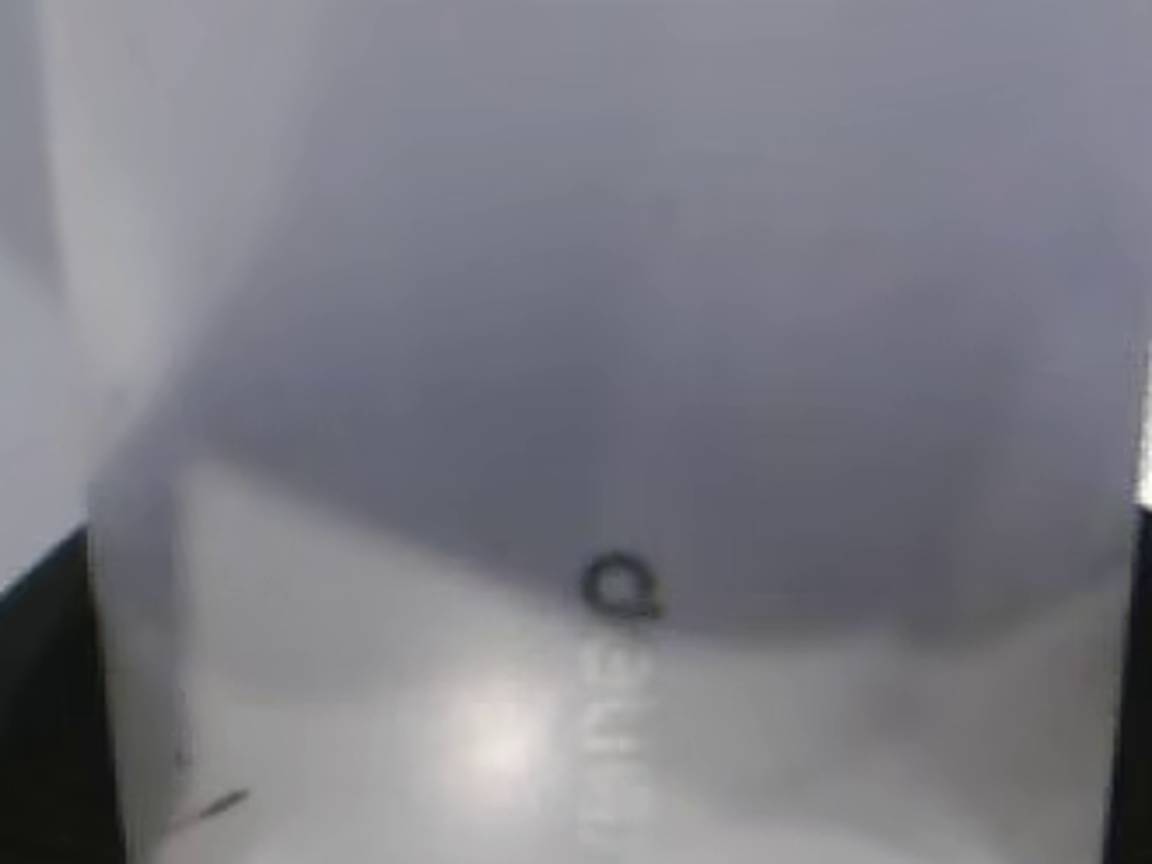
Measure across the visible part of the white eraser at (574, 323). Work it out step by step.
True span: about 5.8 cm
Edges: (78, 323), (1146, 323)
Span in the image = 1146 - 78 = 1068 px
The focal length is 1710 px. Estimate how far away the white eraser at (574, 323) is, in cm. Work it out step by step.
Depth = focal length * true span / span in the image = 1710 * 5.8 / 1068 = 9.3 cm
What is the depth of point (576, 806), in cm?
10.2
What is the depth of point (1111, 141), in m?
0.091
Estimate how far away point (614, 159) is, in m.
0.090
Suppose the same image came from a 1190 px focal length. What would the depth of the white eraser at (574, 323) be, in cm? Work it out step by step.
Depth = focal length * true span / span in the image = 1190 * 5.8 / 1068 = 6.5 cm
